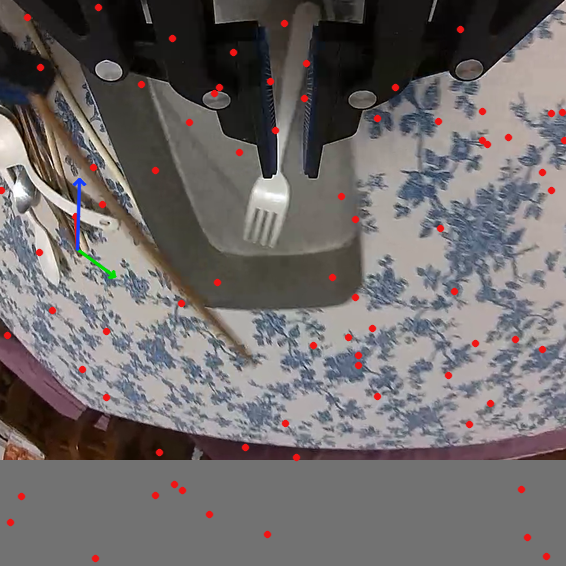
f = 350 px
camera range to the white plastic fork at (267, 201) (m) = 0.224
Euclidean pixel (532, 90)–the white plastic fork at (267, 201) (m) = 0.184
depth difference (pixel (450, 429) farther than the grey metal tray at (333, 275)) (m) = 0.183
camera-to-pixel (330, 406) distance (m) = 0.402
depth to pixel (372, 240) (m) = 0.242
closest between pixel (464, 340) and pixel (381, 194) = pixel (381, 194)
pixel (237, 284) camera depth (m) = 0.238
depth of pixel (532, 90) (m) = 0.155
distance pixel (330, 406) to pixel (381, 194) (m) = 0.309
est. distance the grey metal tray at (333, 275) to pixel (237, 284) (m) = 0.067
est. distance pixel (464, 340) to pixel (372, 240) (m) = 0.155
